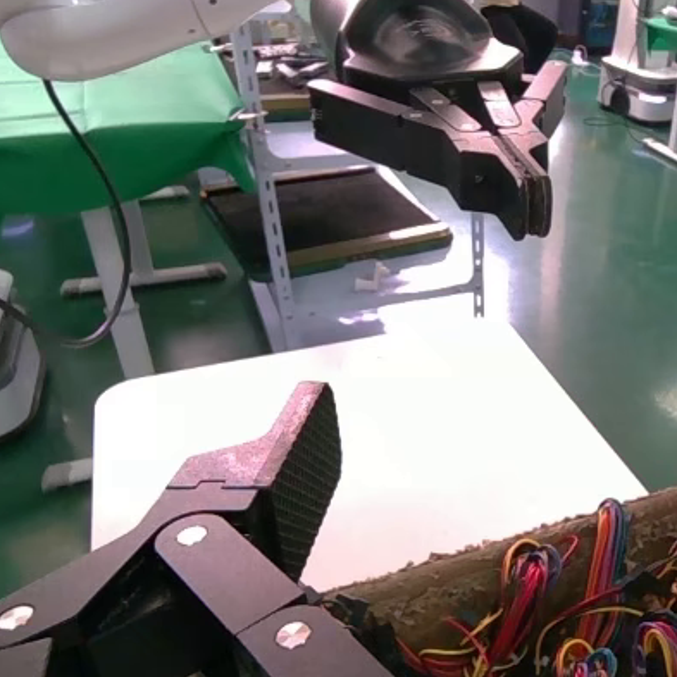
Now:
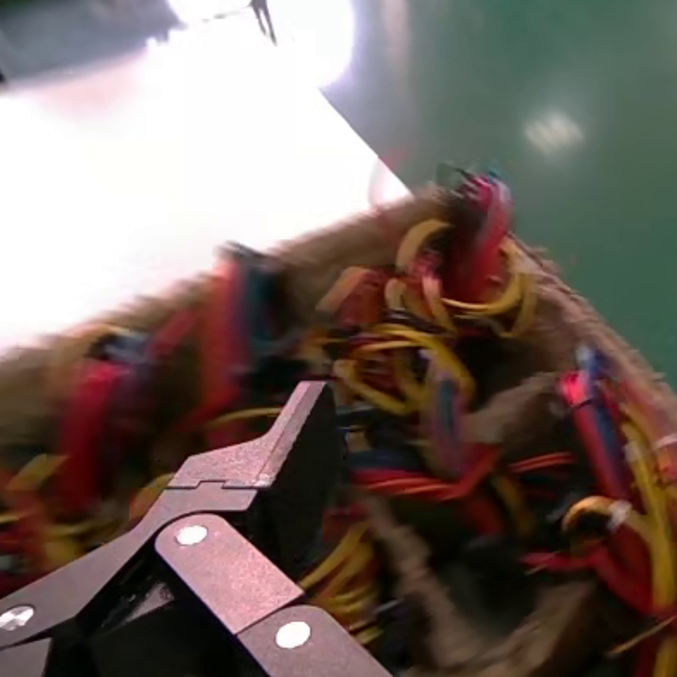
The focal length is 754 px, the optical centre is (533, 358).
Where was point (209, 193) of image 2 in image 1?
[472, 442]
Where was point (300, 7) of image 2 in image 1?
[494, 286]
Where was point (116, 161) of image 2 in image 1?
[403, 410]
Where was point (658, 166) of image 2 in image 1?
out of view
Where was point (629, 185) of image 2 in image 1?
out of view
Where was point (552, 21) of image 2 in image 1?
out of view
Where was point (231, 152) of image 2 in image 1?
[488, 412]
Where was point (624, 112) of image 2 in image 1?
out of view
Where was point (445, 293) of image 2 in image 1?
out of view
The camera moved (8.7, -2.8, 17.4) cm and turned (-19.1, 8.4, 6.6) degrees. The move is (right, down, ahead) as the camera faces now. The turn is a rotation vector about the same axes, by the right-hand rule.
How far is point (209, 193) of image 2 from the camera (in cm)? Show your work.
Match in image 1: (472, 442)
Lens distortion: small
Without the rotation = (472, 442) rotated by (19.1, -8.4, -6.6) degrees = (351, 200)
Shift in x = 351 − 209 = 142 px
Pixels from centre = 351 − 533 = -182 px
Depth = (focal length × move right − pixels from centre × move ahead) / shift = (754 × 8.7 − (-182) × 17.4) / 142 = (6559.8 − (-3166.8)) / 142 = 9726.6 / 142 = 68.5 cm
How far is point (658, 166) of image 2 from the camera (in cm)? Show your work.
Match in image 1: out of view, so can't triangulate
Depth by eye ≈ 165.0 cm
